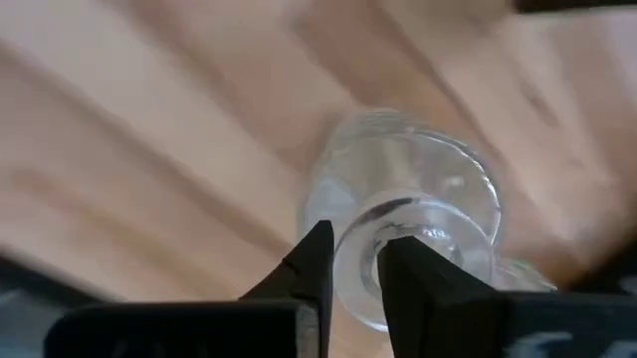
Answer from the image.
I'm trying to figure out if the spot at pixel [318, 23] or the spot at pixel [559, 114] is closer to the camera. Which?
The spot at pixel [318, 23].
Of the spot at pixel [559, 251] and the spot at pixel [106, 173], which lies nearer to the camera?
The spot at pixel [106, 173].
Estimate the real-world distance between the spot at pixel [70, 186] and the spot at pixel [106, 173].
19 millimetres.
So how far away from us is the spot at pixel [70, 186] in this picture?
160 millimetres.
